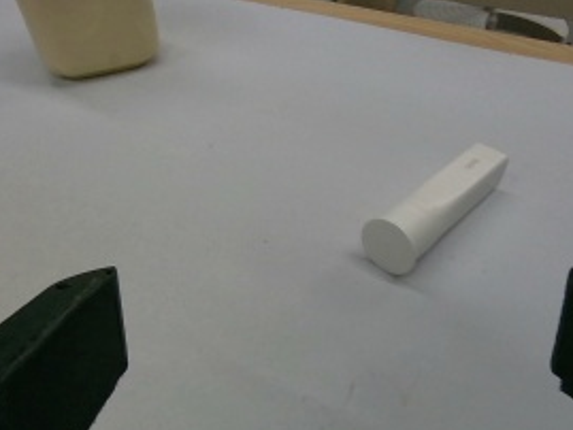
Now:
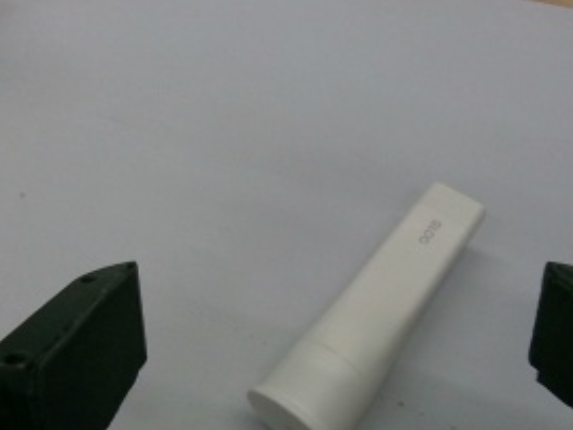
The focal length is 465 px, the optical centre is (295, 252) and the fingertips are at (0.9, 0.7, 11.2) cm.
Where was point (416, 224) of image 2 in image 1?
[463, 160]
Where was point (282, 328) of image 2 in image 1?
[380, 205]
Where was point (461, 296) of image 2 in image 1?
[492, 213]
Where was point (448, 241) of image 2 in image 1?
[484, 169]
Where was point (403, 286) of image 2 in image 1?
[455, 185]
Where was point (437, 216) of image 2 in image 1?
[476, 157]
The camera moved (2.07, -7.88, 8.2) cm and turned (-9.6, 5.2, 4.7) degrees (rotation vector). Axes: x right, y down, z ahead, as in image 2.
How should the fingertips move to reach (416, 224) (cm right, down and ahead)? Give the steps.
In image 1: (463, 160)
Lens distortion: small
Corrected for the turn = (463, 160) rotated by (9.6, -5.2, -4.7) degrees = (412, 67)
Disparity in y = 67 - 224 = -157 px
Pixels from centre = 67 - 252 = -185 px
Depth = (focal length * move down - pixels from centre * move ahead) / disparity = (465 * (-7.88) - (-185) * 8.2) / (-157) = (-3664.2 - (-1517)) / (-157) = -2147.2 / (-157) = 13.7 cm
Right of the camera = (x - centre x) * depth / focal length = (416 - 295) * 13.7 / 465 = 3.6 cm
Down from the camera = (y - centre y) * depth / focal length = (224 - 252) * 13.7 / 465 = -0.8 cm
From the fingertips = (right, down, depth) - fingertips = (3.6, -0.8, 13.7) - (0.9, 0.7, 11.2) = (2.7, -1.5, 2.5) cm
Would closing now pinch that exact spot? no
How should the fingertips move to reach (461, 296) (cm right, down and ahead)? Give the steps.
In image 1: (492, 213)
Lens distortion: small
Corrected for the turn = (492, 213) rotated by (9.6, -5.2, -4.7) degrees = (442, 121)
Disparity in y = 121 - 296 = -175 px
Pixels from centre = 121 - 252 = -131 px
Depth = (focal length * move down - pixels from centre * move ahead) / disparity = (465 * (-7.88) - (-131) * 8.2) / (-175) = (-3664.2 - (-1074.2)) / (-175) = -2590 / (-175) = 14.8 cm
Right of the camera = (x - centre x) * depth / focal length = (461 - 295) * 14.8 / 465 = 5.3 cm
Down from the camera = (y - centre y) * depth / focal length = (296 - 252) * 14.8 / 465 = 1.4 cm
From the fingertips = (right, down, depth) - fingertips = (5.3, 1.4, 14.8) - (0.9, 0.7, 11.2) = (4.4, 0.7, 3.6) cm
Would closing now pinch that exact spot? no
